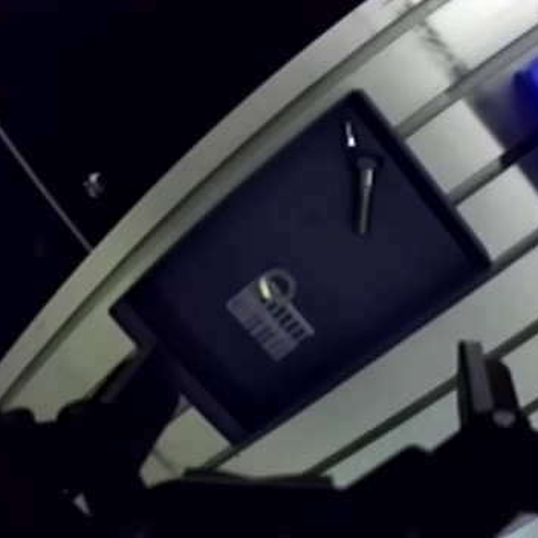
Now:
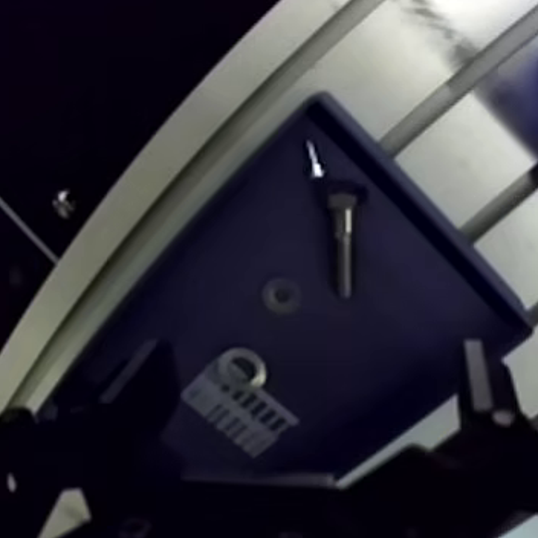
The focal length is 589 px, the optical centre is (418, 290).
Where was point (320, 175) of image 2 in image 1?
[353, 144]
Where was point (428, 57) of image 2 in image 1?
[434, 72]
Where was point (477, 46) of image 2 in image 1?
[469, 67]
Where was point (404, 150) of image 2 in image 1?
[411, 136]
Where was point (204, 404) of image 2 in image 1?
[244, 313]
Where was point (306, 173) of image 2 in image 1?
[343, 143]
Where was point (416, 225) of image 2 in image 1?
[416, 187]
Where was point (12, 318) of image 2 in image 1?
[32, 287]
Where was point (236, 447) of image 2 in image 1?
[263, 351]
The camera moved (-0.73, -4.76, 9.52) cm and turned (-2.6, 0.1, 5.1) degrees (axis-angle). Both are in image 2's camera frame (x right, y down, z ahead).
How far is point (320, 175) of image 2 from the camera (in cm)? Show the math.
In image 1: (353, 144)
Lens distortion: small
Without the rotation = (353, 144) rotated by (2.6, -0.1, -5.1) degrees = (337, 122)
Shift in y = 122 - 175 = -53 px
Pixels from centre = 122 - 290 = -168 px
Depth = (focal length * move down - pixels from centre * move ahead) / shift = (589 * (-4.76) - (-168) * 9.52) / (-53) = (-2803.64 - (-1599.36)) / (-53) = -1204.28 / (-53) = 22.7 cm
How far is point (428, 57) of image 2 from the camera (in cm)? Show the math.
In image 1: (434, 72)
Lens distortion: too large to triangulate
Depth: about 21.7 cm
